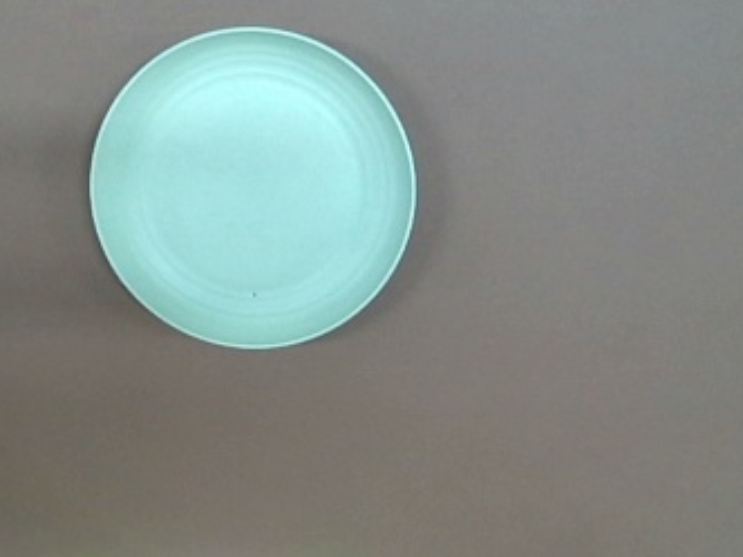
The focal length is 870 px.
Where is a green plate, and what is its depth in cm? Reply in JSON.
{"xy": [249, 180], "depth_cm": 61.2}
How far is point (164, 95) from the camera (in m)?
0.593
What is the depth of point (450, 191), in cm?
60.8
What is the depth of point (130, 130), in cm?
60.0
